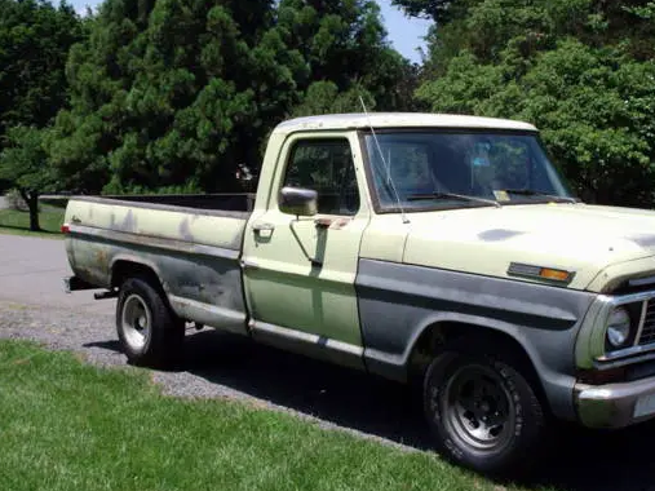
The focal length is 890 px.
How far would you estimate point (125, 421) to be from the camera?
5924 millimetres

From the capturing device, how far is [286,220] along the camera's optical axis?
6161mm

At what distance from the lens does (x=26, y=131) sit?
28731 millimetres

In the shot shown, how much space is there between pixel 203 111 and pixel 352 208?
16531 mm

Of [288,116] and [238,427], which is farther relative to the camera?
[288,116]

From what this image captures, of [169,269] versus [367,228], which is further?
[169,269]

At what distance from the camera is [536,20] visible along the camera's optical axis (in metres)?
15.1

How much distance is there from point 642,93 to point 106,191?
557 inches

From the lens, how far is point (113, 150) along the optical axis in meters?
23.8

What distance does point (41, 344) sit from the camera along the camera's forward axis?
28.2 ft

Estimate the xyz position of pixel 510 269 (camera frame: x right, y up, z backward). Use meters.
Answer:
(0.97, -0.13, -4.70)

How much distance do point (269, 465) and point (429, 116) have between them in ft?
8.80

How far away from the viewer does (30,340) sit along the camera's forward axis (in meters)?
8.78

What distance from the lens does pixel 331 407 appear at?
6.52 m

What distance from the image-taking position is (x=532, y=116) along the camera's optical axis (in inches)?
496

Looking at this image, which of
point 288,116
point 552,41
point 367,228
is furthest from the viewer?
point 288,116

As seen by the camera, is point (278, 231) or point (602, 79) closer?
point (278, 231)

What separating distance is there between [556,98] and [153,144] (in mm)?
12290

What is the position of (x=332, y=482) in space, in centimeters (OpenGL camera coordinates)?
(3, -129, -484)

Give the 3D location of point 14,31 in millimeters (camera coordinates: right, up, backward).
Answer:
(-18872, 12902, -52695)

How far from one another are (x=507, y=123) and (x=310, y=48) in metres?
17.3

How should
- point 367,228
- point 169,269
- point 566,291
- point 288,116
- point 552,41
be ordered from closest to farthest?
point 566,291, point 367,228, point 169,269, point 552,41, point 288,116

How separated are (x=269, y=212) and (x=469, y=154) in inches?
58.1
